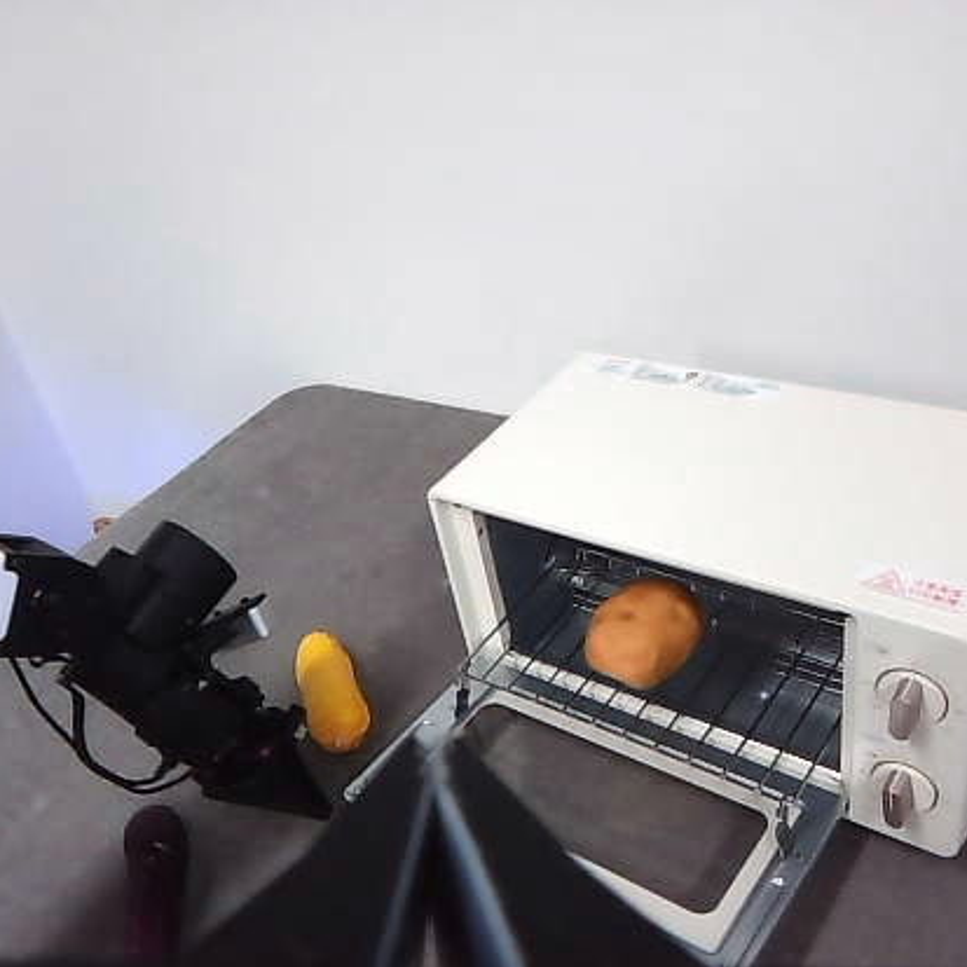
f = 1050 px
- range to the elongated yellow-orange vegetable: 816 millimetres
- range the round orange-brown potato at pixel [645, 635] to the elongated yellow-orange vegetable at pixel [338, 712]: 262 millimetres
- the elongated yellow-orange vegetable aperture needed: 44 millimetres
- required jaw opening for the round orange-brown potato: 81 millimetres
